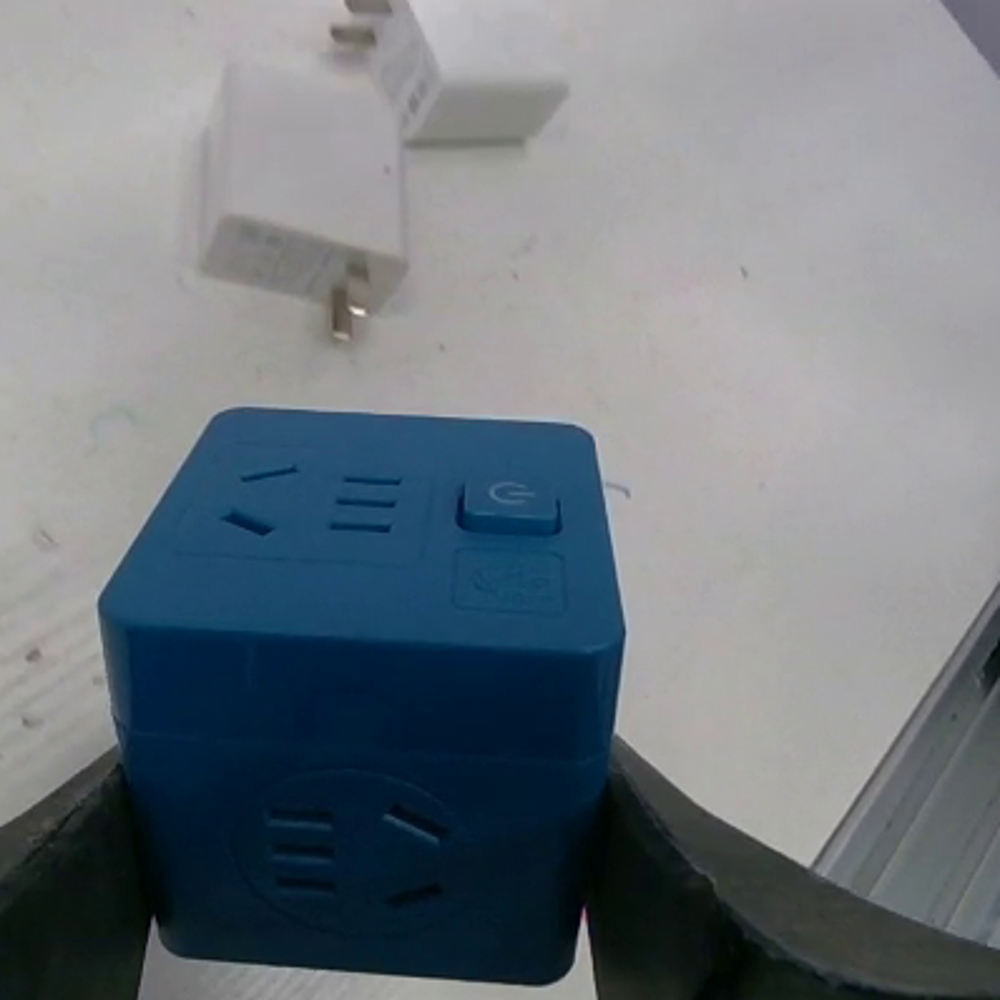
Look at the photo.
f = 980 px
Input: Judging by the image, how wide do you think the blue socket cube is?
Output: 0.056 metres.
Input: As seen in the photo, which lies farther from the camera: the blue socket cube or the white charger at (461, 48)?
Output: The white charger.
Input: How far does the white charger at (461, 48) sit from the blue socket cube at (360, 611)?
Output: 0.267 metres.
